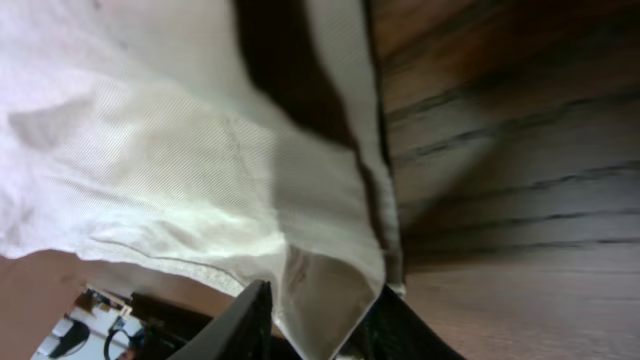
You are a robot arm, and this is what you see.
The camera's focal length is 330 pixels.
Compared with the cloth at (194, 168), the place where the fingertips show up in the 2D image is lower.
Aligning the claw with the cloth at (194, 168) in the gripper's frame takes 1.3 inches to the left and 1.4 inches up.
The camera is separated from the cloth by 3.5 inches.
